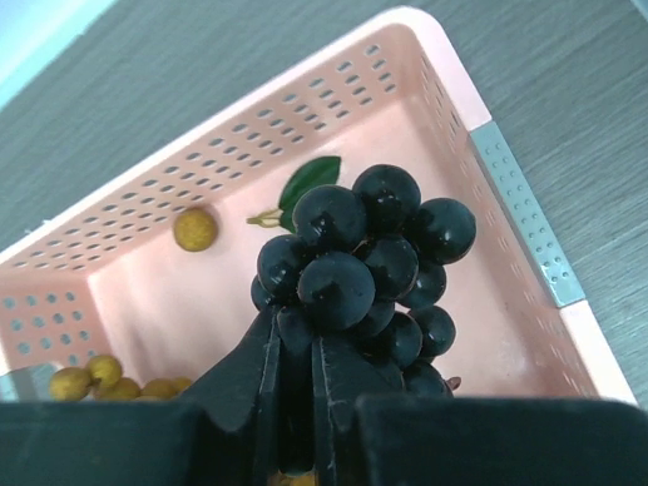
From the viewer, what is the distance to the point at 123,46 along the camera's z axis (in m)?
0.356

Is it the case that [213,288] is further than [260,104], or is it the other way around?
[213,288]

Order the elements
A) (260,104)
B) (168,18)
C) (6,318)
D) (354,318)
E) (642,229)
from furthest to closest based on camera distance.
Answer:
(168,18), (6,318), (642,229), (260,104), (354,318)

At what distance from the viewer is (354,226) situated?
4.90 inches

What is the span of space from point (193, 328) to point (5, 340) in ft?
0.364

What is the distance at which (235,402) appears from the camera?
0.077 metres

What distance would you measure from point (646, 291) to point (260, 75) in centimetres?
25.6

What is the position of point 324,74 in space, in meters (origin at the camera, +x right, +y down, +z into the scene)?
(0.000, -0.079, 0.234)

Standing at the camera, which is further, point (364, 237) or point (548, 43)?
point (548, 43)

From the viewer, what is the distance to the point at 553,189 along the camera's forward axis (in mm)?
272

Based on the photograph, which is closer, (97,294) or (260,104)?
(260,104)

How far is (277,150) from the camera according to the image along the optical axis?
0.970 ft

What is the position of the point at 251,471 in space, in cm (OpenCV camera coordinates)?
(-0.8, 2.7, 5.6)

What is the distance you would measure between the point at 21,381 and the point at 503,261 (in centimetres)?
28.0

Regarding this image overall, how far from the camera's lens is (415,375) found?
138mm

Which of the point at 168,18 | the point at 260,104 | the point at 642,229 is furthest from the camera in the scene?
the point at 168,18

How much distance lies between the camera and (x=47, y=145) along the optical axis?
0.374m

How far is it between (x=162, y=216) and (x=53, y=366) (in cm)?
11.7

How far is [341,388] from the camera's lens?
85 mm

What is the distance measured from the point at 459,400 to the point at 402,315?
0.354 feet

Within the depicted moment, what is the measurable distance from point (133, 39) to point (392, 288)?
1.046 ft

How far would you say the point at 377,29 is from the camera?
0.217m

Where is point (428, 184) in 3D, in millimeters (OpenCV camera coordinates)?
(60, -33, 287)
